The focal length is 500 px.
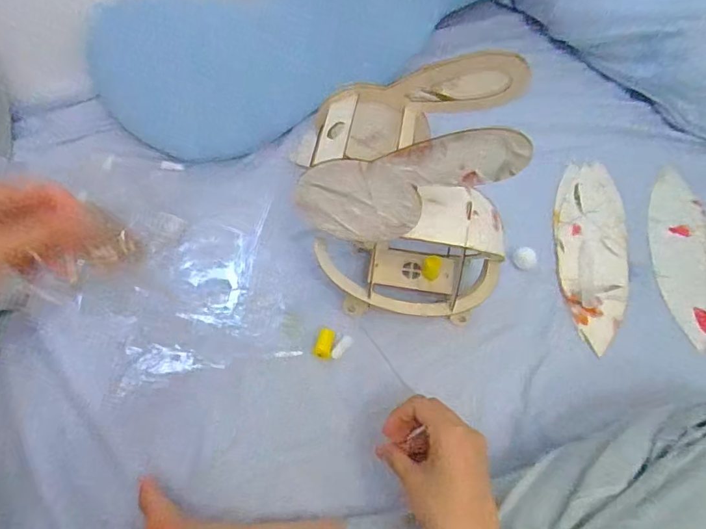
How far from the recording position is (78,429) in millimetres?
530

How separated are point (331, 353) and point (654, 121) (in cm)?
61.6

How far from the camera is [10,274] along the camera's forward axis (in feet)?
1.986

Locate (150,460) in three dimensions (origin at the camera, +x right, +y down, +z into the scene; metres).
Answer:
(-0.209, 0.202, 0.513)

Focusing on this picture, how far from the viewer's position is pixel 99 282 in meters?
0.624

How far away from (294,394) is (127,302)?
0.244 m

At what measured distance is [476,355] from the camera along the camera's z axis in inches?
22.37

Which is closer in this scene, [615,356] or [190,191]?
[615,356]

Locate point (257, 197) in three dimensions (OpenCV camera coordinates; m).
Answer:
(-0.134, -0.093, 0.695)

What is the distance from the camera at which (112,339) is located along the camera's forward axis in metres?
0.588

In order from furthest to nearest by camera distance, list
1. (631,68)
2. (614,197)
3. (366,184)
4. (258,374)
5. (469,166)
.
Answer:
(631,68)
(614,197)
(258,374)
(366,184)
(469,166)

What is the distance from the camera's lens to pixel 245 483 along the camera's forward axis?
0.503 meters

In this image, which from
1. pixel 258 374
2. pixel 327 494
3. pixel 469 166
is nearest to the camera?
pixel 469 166

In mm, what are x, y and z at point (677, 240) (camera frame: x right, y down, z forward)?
(418, -31, 639)

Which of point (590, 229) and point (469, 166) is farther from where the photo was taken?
point (590, 229)

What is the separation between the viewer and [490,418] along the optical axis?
53.2cm

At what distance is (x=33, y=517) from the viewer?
47.7cm

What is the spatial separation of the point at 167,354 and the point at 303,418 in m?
0.180

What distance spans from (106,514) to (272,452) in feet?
0.545

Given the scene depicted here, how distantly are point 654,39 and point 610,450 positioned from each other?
0.618 meters

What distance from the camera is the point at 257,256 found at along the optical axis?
64.0 centimetres

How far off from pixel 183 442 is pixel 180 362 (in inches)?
3.59

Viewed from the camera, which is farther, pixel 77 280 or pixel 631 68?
pixel 631 68
